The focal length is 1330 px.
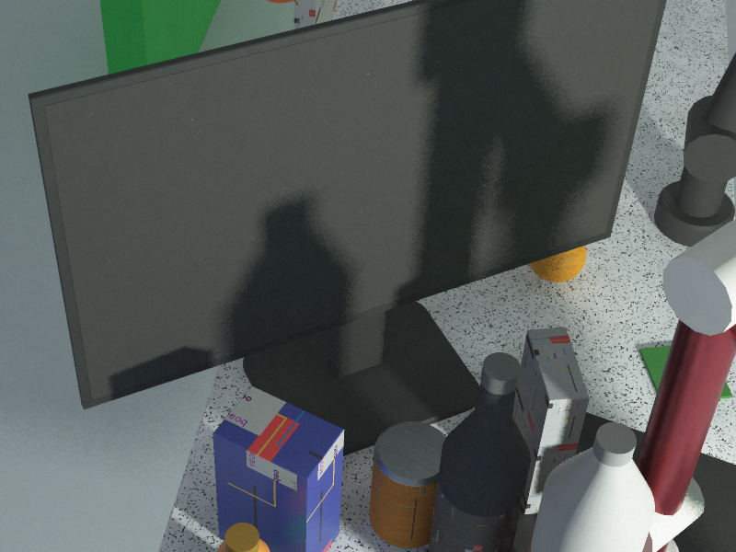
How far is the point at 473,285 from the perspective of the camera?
60.61 inches

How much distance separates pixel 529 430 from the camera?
50.12 inches

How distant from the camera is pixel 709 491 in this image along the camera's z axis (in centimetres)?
134.7

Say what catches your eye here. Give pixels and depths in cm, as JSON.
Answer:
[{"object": "bottle", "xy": [483, 469], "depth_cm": 110.1}, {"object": "monitor", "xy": [335, 195], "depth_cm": 121.3}]

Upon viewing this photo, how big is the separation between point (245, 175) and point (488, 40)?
0.244m

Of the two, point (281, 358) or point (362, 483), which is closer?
point (362, 483)

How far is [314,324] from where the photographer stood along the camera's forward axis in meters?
1.324

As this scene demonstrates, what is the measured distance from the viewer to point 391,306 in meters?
1.362

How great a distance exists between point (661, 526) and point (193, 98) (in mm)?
544

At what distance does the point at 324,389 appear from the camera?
1.407 meters

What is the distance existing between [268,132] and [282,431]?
0.263 meters

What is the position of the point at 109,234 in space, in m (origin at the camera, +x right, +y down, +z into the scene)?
(-0.218, -0.035, 1.120)

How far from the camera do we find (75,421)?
96.15 inches

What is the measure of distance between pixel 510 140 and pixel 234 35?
2.148m

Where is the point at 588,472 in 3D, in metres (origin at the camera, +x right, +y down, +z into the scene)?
(0.167, 0.149, 1.011)

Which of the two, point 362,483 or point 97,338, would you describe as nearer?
point 97,338

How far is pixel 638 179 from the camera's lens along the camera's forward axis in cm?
168.5

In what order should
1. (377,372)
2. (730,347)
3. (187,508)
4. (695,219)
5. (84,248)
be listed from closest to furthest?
(730,347) → (84,248) → (187,508) → (377,372) → (695,219)
